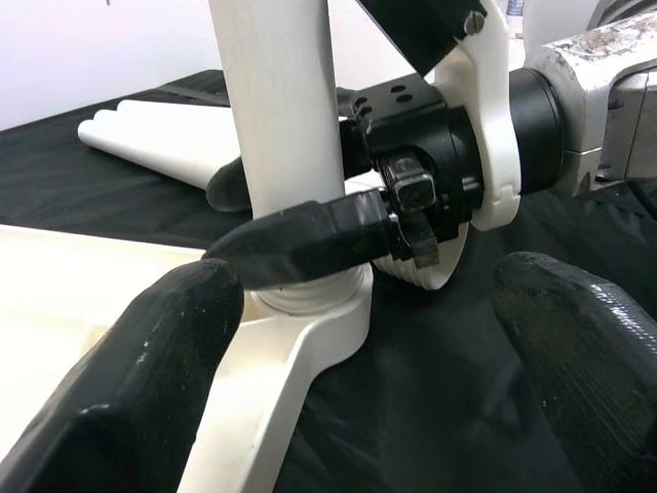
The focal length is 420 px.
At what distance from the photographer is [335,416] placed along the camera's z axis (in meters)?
0.17

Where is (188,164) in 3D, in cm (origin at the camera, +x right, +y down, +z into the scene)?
(-10.7, -6.1, 30.9)

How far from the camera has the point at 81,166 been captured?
1.224 ft

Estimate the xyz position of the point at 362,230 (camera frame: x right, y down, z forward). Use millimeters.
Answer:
(9, -5, 128)

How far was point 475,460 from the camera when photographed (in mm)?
151

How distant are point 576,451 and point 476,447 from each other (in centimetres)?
9.7

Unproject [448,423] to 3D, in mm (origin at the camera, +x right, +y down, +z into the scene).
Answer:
(45, 69, 162)

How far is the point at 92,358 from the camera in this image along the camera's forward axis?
0.06 metres

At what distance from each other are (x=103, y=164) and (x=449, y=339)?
33.6 centimetres

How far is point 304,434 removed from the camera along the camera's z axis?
0.16 metres

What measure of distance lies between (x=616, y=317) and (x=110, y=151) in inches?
15.88

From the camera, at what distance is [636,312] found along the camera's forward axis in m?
0.07

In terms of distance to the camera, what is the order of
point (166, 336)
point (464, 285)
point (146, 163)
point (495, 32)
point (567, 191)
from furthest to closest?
point (146, 163)
point (464, 285)
point (567, 191)
point (495, 32)
point (166, 336)

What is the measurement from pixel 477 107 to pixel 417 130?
0.064 feet

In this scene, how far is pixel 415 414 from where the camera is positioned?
0.546 ft

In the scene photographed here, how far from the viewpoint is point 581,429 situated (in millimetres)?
67

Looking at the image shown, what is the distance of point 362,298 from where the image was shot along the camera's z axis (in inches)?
7.15

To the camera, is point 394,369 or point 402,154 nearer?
point 402,154

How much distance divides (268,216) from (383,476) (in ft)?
0.33

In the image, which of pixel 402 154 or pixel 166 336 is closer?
pixel 166 336

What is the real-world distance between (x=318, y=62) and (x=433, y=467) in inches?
5.72

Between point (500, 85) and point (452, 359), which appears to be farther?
point (452, 359)

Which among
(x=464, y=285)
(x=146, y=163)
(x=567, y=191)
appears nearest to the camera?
(x=567, y=191)
